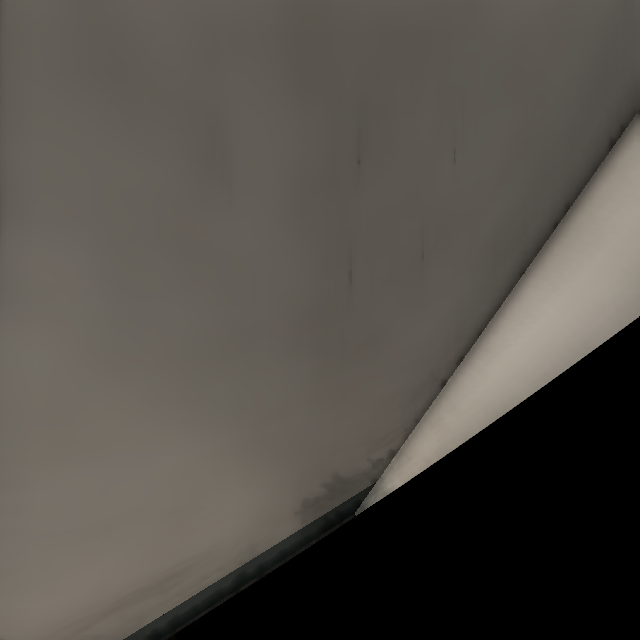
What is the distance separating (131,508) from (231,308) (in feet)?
0.758

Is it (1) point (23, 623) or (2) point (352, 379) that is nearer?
(2) point (352, 379)

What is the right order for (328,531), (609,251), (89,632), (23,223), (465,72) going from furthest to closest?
(328,531) > (89,632) > (609,251) > (465,72) > (23,223)

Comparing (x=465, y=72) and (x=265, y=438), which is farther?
(x=265, y=438)

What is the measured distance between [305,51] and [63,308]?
0.123 metres

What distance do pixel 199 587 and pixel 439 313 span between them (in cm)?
103.1

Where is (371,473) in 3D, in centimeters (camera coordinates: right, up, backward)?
(16.4, -48.8, -72.3)

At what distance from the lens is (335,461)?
0.420 metres

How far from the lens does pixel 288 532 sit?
29.72 inches

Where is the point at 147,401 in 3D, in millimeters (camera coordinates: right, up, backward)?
(-101, -48, -133)

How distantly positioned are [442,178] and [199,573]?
86.4 cm

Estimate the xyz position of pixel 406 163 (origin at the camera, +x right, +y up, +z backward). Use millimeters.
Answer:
(42, 75, -109)

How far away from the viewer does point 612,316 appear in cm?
20.1

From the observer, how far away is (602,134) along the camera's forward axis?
0.521 feet

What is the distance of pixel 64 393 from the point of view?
0.354 ft

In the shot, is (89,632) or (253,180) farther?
(89,632)

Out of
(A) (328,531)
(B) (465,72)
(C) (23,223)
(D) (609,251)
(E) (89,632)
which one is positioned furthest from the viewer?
(A) (328,531)

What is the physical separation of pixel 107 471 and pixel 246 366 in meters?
0.123

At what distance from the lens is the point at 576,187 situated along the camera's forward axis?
18.7cm

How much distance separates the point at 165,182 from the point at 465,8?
123mm

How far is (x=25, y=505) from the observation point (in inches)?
5.66

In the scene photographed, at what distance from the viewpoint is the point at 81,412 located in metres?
0.119

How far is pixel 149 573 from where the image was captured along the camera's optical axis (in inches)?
14.08
